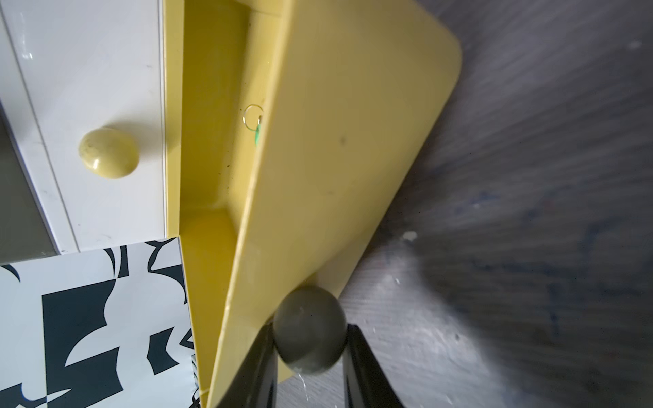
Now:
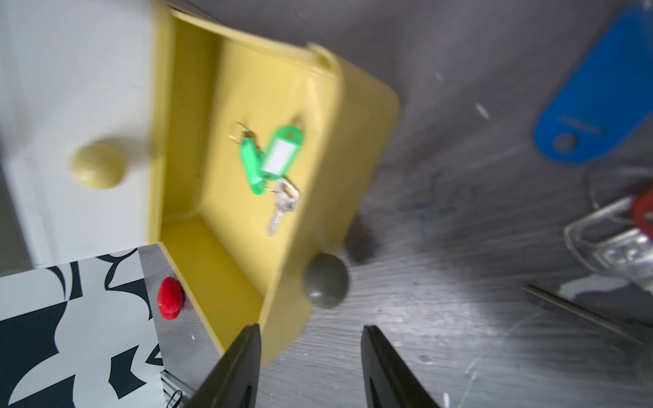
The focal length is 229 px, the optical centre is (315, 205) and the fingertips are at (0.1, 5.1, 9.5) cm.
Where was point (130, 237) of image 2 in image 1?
[148, 228]
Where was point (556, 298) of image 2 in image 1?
out of view
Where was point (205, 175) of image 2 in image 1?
[232, 164]
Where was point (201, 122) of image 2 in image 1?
[227, 105]
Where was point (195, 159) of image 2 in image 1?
[219, 145]
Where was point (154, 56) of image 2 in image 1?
[165, 27]
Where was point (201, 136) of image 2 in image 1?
[225, 119]
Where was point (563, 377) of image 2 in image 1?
out of view
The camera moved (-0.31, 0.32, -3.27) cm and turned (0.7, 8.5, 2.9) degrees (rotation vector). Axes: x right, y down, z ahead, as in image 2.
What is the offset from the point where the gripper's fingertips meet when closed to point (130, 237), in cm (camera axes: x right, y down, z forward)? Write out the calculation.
Match in image 1: (148, 228)
Lens distortion: small
With the camera's turn undone = (148, 228) rotated by (-0.7, -8.5, -2.9) degrees = (91, 245)
Parallax in x = 91 − 130 = -39 px
Pixels from centre = 91 − 315 = -224 px
Depth = (focal length × move right − pixels from centre × move ahead) / parallax = (229 × (-0.31) − (-224) × (-3.27)) / (-39) = (-70.99 − 732.48) / (-39) = -803.47 / (-39) = 20.6 cm
Right of the camera ≈ -16.7 cm
Down from the camera ≈ 2.7 cm
From the fingertips = (right, down, depth) − fingertips = (-16.7, 2.7, 20.6) − (0.1, 5.1, 9.5) = (-16.8, -2.4, 11.1) cm
Between the fingers? no
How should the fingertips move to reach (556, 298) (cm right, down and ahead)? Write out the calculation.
Match in image 1: out of view, so can't triangulate
Depth ≈ 8.7 cm
Right of the camera ≈ 9.2 cm
Down from the camera ≈ 3.3 cm
From the fingertips = (right, down, depth) − fingertips = (9.2, 3.3, 8.7) − (0.1, 5.1, 9.5) = (9.1, -1.8, -0.8) cm
Between the fingers? no
